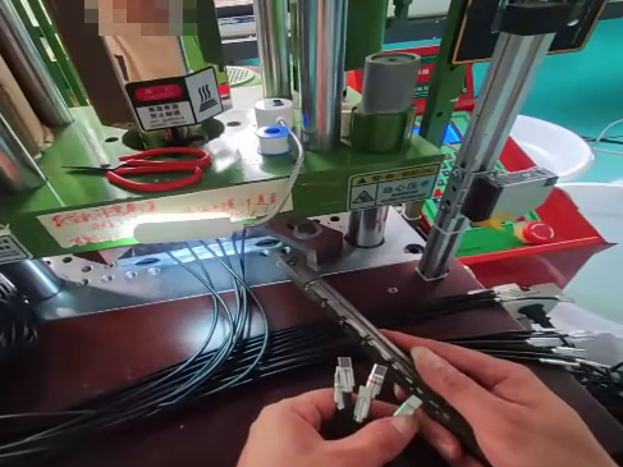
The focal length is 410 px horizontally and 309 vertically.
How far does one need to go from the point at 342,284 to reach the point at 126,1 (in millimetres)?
373

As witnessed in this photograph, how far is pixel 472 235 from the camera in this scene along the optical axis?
0.56 meters

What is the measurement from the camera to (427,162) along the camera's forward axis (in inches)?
14.12

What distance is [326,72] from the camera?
0.994 feet

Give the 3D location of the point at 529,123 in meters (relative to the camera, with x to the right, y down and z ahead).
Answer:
(0.638, -0.434, 1.288)

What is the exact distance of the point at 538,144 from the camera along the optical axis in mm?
1285

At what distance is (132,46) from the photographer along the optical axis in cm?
28.1

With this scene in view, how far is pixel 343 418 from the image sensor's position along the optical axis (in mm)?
270

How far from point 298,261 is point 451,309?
0.16 m

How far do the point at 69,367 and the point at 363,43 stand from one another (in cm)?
45.2

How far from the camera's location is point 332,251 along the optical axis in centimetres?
45.4

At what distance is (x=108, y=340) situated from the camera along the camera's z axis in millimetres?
368

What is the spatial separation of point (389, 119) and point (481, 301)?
235mm

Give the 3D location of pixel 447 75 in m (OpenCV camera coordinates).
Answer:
(0.105, -0.163, 0.327)

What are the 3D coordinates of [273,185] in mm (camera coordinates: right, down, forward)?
(-32, -52, 331)

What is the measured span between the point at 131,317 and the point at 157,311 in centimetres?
2.6

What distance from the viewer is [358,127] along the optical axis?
33.9 centimetres

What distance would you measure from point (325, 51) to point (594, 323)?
0.75 meters
